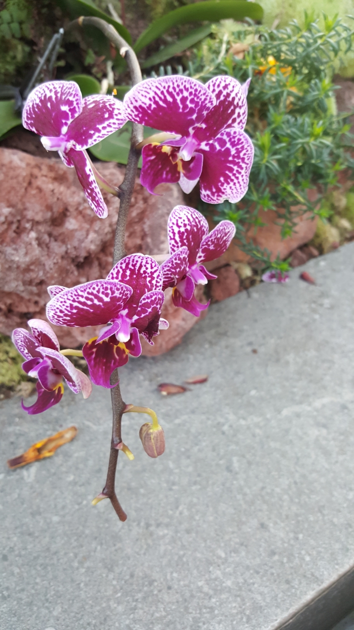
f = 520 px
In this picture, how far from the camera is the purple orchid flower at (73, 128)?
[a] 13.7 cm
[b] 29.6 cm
[b] 29.6 cm
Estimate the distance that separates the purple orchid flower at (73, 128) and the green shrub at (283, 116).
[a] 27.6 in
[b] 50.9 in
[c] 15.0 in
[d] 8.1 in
[c] 15.0 in
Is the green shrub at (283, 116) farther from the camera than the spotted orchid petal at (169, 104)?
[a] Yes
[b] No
[a] Yes
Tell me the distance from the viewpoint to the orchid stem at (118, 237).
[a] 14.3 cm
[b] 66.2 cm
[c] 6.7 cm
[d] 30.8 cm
[d] 30.8 cm
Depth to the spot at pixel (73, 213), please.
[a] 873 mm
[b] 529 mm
[b] 529 mm
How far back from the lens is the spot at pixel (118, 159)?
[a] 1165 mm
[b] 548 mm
[b] 548 mm
